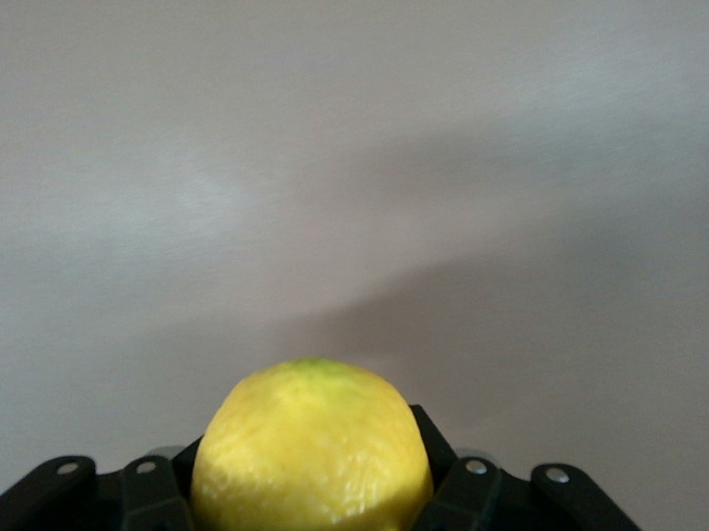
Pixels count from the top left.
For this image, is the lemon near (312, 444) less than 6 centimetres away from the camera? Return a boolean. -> false
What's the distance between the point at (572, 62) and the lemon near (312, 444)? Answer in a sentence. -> The distance separating the point at (572, 62) and the lemon near (312, 444) is roughly 20.8 centimetres.
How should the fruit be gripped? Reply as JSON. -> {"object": "lemon", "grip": "gentle but firm", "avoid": "squeezing hard enough to bruise the skin"}
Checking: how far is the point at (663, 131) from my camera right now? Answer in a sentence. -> The point at (663, 131) appears at a camera distance of 20.9 centimetres.
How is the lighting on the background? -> The lighting is dim and uneven, with soft shadows and a few brighter patches on the grey surface.
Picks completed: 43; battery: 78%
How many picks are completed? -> 43 picks
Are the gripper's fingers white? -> No, they're black.
